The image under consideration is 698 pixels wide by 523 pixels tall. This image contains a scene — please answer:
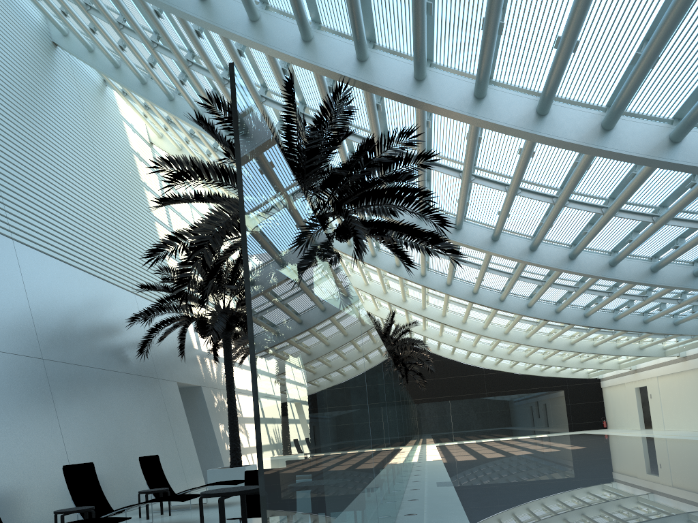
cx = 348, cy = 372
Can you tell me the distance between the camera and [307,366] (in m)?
2.95

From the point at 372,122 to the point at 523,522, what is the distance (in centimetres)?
767

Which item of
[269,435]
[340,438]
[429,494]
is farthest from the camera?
[429,494]

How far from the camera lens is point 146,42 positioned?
12981 mm

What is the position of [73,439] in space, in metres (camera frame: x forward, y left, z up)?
(11.65, 5.41, -1.33)

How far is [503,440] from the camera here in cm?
3532

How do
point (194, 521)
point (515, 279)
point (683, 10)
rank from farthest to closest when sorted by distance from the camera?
point (515, 279)
point (194, 521)
point (683, 10)

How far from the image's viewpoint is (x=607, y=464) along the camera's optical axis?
47.3 feet

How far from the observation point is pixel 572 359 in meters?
31.9

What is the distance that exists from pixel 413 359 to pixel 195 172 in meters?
32.0

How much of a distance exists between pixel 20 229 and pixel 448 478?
35.7 feet

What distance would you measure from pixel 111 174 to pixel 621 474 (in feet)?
53.0

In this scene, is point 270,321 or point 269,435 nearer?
point 269,435

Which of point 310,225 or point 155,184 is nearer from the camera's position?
point 310,225

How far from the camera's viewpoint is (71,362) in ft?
40.9

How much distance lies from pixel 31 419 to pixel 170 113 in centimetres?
980

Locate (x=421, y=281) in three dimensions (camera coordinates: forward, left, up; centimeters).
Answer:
(2107, -257, 321)

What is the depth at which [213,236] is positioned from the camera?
911 centimetres

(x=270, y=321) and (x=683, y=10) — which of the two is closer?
(x=270, y=321)

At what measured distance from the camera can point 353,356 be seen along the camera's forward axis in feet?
16.5

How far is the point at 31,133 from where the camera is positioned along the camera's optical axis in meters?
14.0

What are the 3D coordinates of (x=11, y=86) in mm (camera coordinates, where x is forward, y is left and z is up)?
(13795, 7824, 6626)

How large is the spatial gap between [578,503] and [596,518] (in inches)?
53.2
